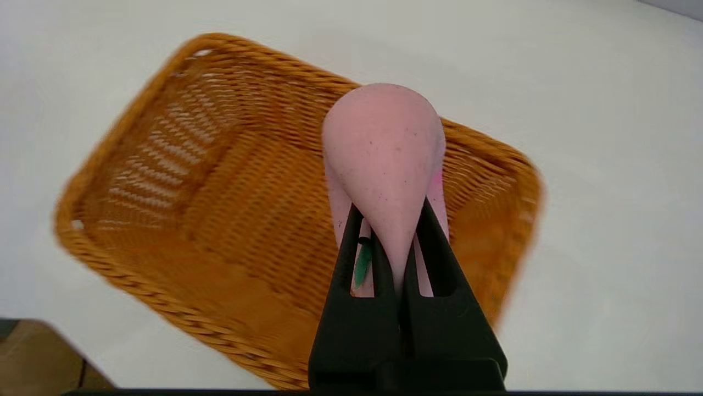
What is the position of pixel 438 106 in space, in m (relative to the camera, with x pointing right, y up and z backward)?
(0.092, 0.098, -0.380)

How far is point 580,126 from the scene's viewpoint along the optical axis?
1.160 ft

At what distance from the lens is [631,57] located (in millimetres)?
378

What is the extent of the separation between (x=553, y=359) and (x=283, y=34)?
1.469 feet

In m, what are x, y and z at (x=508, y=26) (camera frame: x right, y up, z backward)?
(0.183, 0.202, -0.414)

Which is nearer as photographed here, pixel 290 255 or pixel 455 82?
pixel 290 255

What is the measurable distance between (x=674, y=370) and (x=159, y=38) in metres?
0.638

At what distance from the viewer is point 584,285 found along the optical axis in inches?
11.66

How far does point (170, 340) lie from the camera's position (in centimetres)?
31.2

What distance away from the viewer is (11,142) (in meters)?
0.423

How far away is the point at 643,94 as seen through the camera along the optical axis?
359 mm

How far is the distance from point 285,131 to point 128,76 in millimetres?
249

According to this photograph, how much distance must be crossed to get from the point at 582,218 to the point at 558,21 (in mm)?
241

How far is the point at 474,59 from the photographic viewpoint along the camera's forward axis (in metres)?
0.400

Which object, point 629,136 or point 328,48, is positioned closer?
point 629,136

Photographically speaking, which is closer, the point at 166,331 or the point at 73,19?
the point at 166,331

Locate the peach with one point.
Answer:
[384, 170]

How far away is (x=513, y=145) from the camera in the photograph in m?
0.353
